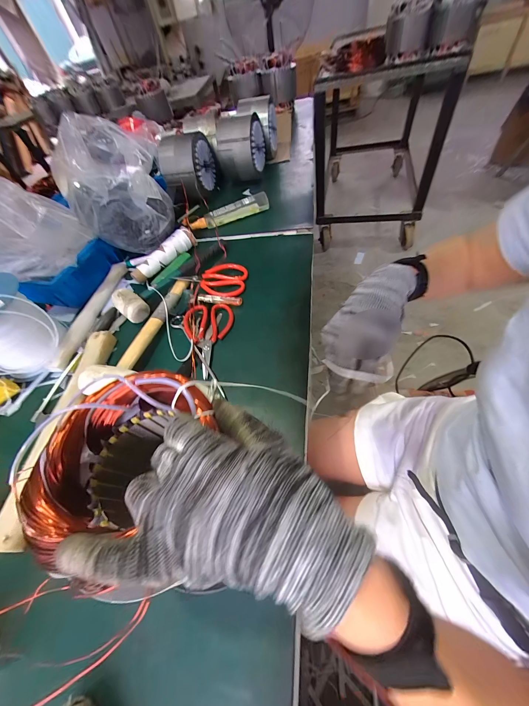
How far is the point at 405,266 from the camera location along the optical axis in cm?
27.7

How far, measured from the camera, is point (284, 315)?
0.499 m

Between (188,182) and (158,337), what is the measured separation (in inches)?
18.89

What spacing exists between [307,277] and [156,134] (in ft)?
2.165

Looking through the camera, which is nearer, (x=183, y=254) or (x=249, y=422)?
(x=249, y=422)

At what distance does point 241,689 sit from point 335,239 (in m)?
1.792

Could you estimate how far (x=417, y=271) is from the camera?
282 mm

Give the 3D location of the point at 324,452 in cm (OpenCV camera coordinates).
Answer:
(12.9, 21.2, 54.4)

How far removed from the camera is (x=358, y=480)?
1.694 feet

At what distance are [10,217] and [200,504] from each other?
600 millimetres

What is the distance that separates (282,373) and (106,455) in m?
0.257

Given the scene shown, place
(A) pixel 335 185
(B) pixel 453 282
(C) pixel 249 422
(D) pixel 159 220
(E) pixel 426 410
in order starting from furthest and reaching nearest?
(A) pixel 335 185 → (D) pixel 159 220 → (E) pixel 426 410 → (B) pixel 453 282 → (C) pixel 249 422

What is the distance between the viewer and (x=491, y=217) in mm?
1635

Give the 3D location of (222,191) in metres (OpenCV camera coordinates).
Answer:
(-0.131, -0.504, 0.794)

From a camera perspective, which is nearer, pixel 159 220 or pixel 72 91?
pixel 159 220

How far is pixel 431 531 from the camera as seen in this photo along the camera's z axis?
14.33 inches

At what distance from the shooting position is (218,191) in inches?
31.54

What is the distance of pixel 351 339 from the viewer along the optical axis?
0.841 feet

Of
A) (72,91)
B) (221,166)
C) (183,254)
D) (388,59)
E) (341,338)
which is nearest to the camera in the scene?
(341,338)

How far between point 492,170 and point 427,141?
1.682ft

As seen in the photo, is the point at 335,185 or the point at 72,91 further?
the point at 335,185

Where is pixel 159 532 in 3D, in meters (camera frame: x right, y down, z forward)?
(-0.056, 0.095, 0.135)

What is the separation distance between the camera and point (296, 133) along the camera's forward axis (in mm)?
1038
